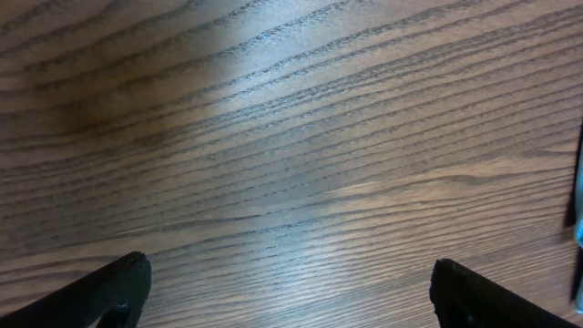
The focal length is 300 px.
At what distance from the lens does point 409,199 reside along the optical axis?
0.17 meters

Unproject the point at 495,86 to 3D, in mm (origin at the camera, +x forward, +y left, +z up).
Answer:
(164, -114, 44)

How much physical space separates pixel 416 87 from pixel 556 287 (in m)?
0.23

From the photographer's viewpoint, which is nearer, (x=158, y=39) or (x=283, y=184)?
(x=158, y=39)

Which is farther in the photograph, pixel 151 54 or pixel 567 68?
pixel 567 68

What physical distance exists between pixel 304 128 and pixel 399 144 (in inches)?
2.17

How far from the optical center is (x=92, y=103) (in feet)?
0.38

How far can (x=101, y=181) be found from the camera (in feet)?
0.42

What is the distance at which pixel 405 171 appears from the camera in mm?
167

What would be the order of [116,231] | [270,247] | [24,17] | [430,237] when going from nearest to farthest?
[24,17] → [116,231] → [270,247] → [430,237]

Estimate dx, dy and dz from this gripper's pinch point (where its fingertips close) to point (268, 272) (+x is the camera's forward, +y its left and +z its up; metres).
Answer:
(0.071, 0.013, -0.027)

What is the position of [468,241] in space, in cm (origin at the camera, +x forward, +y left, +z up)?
(20.1, -12.0, -5.3)

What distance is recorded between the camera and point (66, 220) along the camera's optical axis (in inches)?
5.08

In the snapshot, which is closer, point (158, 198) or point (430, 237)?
point (158, 198)

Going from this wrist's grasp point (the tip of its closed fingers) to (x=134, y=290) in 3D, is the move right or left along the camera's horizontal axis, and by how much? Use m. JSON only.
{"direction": "left", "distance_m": 0.046}

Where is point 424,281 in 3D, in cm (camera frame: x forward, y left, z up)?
(20.2, -9.1, -8.0)

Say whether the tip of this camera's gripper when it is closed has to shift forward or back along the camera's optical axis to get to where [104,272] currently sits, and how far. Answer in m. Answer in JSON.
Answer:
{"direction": "back", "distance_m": 0.019}

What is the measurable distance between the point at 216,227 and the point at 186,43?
0.09 metres

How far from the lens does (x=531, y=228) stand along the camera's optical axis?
8.40 inches

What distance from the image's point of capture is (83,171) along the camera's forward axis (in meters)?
0.12

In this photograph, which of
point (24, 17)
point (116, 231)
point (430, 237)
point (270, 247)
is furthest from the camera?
point (430, 237)

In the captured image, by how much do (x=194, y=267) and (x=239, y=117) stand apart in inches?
3.21

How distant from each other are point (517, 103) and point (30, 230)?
10.17 inches

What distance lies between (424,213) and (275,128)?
109 mm

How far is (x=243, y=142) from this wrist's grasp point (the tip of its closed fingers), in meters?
0.07

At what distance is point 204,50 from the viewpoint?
0.12 meters

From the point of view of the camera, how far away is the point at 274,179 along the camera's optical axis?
0.15m
